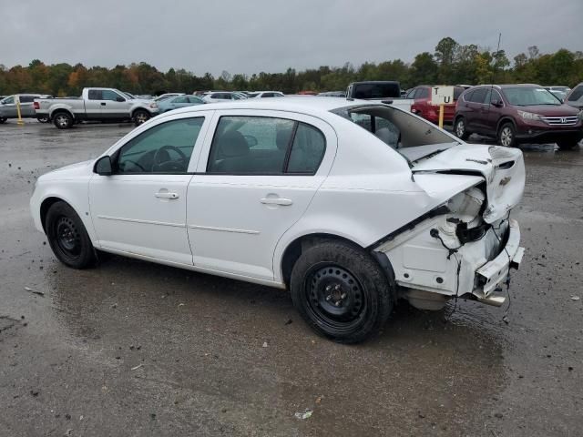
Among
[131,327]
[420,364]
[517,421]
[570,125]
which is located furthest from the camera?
[570,125]

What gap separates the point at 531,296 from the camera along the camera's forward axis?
13.8 ft

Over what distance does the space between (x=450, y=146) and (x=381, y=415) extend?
2.43m

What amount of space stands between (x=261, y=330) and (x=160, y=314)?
2.96ft

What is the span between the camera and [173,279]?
4.80 m

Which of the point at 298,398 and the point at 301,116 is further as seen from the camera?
the point at 301,116

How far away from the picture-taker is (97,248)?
4.88 meters

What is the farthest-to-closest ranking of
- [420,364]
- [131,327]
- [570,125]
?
1. [570,125]
2. [131,327]
3. [420,364]

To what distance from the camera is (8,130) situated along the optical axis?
24.2 meters

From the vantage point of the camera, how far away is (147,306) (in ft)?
13.9

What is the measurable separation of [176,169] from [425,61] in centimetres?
7355

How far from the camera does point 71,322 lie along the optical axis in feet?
13.0

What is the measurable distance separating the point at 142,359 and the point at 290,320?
1.14 meters

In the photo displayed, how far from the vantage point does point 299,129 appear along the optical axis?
11.9 ft

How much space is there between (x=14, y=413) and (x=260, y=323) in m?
1.73

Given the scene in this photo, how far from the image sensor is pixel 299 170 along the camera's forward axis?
3.54 meters

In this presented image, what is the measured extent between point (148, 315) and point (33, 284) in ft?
4.77

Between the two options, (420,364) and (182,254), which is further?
(182,254)

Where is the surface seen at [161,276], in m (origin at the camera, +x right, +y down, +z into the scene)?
(-1.28, 0.57, 4.88)

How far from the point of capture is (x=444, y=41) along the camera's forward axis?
72125 mm

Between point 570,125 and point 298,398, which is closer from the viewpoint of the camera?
point 298,398

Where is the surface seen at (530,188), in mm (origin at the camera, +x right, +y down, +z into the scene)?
(4164, -515, 8641)

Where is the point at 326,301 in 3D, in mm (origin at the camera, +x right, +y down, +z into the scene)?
(249, 592, 3525)
